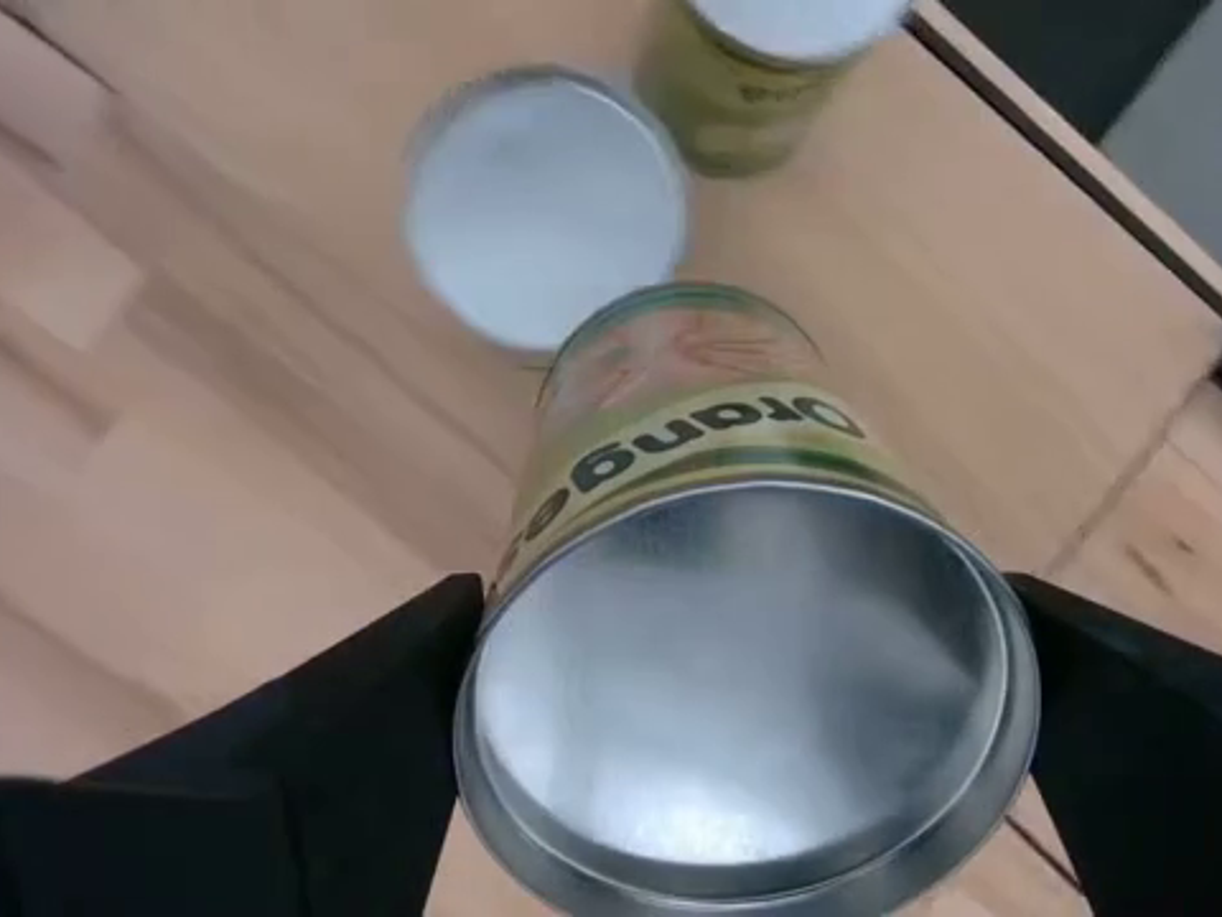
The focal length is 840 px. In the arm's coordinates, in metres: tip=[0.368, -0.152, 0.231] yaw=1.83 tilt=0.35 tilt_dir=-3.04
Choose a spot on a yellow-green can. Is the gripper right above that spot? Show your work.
Yellow-green can: at (737, 612)
Spot straight below the gripper: (750, 608)
Gap right in the picture ≈ -0.003 m
Gap up in the picture ≈ 0.002 m
Picture right, in the arm's axes = (cos(yaw), sin(yaw)) = (cos(1.83), sin(1.83)) = (-0.256, 0.967)
Picture up, in the arm's axes = (-sin(yaw), cos(yaw)) = (-0.967, -0.256)
Move = gap right × picture right + gap up × picture up = -0.003 × (-0.256, 0.967) + 0.002 × (-0.967, -0.256) = (-0.001, -0.003) m
Target = tip + move = (0.368, -0.152) + (-0.001, -0.003) = (0.367, -0.155) m
Length of the move = √((-0.001)² + (-0.003)²) = 0.003 m
Lined up (within 0.02 m)? 0.003 < 0.02, so yes
